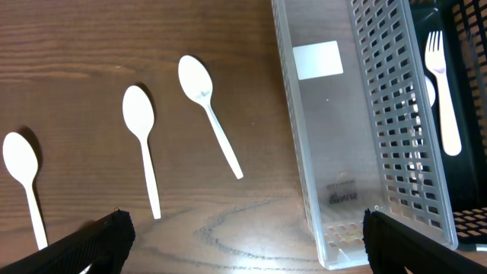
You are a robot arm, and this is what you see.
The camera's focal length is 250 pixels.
Query: Gripper frame: the white fork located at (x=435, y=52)'s up/down offset from the tool axis?
Result: Jog 3.1 cm up.
Query: Along the gripper's axis, how far is the white plastic spoon located at (x=19, y=155) ahead of the jaws?
Result: 19.4 cm along the approach axis.
Query: How far must you still advance to be level with the white fork?
Result: Approximately 26.3 cm.
Query: If the gripper were to line up with the white plastic spoon located at (x=19, y=155), would it shift left or right?
Result: The answer is left.
Query: Should the end effector go left or right so it's aligned with the white fork?
Result: Looks like right.
